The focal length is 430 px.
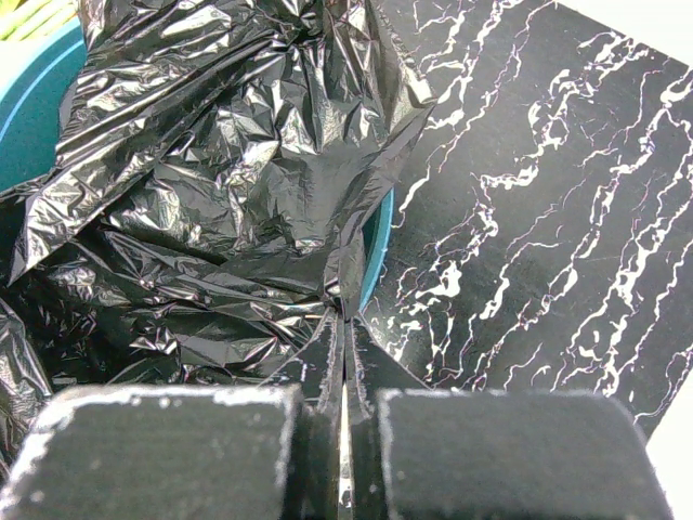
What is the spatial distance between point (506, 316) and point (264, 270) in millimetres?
328

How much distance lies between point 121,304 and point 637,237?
498 mm

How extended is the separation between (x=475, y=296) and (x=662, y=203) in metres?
0.229

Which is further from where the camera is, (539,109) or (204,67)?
(539,109)

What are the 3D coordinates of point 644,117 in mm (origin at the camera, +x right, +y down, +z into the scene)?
(333, -167, 475)

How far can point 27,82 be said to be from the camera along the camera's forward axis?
0.254 metres

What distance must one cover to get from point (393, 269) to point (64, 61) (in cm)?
34.4

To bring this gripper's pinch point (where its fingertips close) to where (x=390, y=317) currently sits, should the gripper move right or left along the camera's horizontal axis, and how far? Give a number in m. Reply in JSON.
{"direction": "right", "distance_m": 0.046}

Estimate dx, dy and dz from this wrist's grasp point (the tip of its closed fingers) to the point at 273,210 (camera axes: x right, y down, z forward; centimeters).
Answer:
(-3.9, -4.8, 7.6)

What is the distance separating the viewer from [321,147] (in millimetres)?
225

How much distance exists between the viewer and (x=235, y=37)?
0.229m

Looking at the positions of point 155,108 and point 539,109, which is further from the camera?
point 539,109

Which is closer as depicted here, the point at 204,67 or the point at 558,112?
the point at 204,67

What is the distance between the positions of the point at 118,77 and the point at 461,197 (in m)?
0.364

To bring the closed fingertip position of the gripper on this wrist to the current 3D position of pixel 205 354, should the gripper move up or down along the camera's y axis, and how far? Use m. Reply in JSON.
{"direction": "down", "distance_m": 0.028}

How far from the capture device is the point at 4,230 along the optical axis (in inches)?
8.53

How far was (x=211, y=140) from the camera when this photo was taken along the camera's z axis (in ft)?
0.751

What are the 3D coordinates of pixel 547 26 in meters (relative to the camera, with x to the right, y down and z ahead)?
(0.234, -0.283, 0.499)

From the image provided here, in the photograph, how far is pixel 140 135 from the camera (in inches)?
8.61

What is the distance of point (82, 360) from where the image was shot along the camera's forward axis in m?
0.232

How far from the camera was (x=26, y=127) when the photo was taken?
0.262 meters

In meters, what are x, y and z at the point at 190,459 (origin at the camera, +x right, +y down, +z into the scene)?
(-0.012, 0.015, 0.031)

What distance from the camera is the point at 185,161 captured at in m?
0.229

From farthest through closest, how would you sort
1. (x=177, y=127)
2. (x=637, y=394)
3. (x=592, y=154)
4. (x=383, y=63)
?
(x=592, y=154) > (x=637, y=394) > (x=177, y=127) > (x=383, y=63)

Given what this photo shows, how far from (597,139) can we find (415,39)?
24.3 cm

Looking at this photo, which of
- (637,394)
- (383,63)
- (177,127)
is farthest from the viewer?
(637,394)

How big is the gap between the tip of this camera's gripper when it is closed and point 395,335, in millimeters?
335
